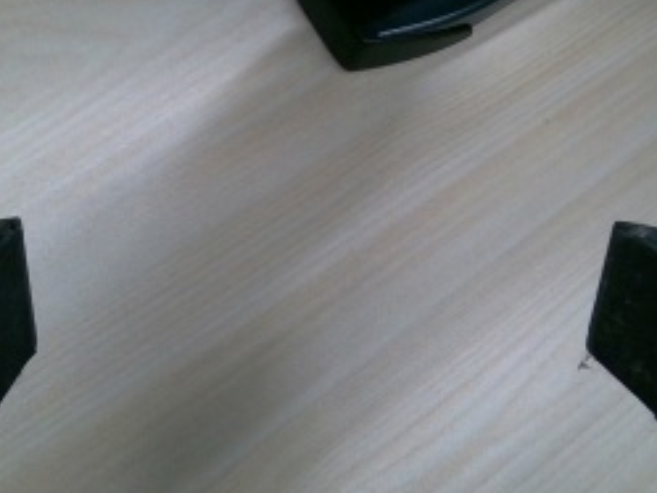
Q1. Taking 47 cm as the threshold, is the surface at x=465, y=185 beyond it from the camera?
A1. no

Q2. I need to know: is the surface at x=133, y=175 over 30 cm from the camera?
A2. no

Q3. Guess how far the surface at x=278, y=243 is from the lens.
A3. 17.2 cm

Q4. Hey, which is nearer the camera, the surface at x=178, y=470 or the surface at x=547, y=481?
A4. the surface at x=178, y=470

